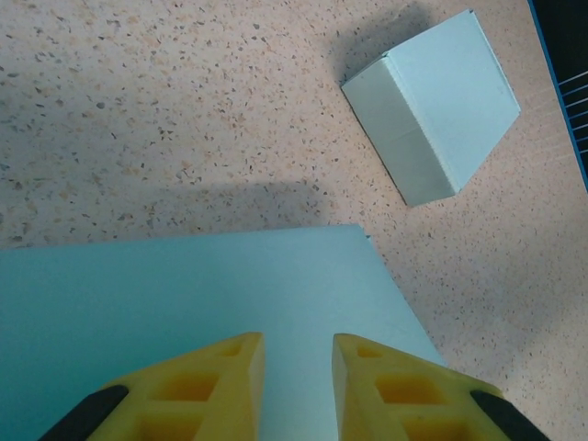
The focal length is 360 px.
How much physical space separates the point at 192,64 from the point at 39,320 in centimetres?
14.5

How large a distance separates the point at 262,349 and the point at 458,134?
0.221 m

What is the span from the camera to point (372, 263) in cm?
15.3

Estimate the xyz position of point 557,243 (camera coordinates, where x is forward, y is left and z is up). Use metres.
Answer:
(0.412, -0.307, -0.027)

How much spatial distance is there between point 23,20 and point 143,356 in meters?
0.149

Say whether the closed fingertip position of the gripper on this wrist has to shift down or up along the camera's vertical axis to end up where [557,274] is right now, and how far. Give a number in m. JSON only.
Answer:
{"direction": "down", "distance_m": 0.026}

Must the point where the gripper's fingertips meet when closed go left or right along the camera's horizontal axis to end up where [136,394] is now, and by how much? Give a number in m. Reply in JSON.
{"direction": "left", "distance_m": 0.029}

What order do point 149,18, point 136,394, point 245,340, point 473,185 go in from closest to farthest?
point 136,394 → point 245,340 → point 149,18 → point 473,185

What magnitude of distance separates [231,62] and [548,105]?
0.478 metres

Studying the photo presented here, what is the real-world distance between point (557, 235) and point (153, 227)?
452 millimetres

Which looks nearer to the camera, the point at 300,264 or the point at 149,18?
the point at 300,264

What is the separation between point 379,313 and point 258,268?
0.161ft

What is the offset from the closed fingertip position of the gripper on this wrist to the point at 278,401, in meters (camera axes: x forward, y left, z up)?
(0.007, 0.006, -0.017)

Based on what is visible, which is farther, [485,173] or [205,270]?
[485,173]

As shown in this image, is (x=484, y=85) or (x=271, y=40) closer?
(x=271, y=40)

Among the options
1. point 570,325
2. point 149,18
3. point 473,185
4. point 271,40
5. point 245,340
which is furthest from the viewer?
point 570,325

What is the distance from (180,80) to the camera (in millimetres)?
183

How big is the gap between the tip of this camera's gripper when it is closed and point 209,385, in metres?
0.029

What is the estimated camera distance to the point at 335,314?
12.7 centimetres

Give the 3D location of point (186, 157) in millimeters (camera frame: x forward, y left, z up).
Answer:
(177, 54, 31)

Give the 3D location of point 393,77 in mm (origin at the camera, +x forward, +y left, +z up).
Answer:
(219, -61, 87)

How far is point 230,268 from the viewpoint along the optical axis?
0.123 m

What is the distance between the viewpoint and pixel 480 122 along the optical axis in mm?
269

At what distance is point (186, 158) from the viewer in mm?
177

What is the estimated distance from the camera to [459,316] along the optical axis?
0.280 m

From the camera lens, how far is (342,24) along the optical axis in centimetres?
26.6

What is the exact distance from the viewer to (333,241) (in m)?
0.153
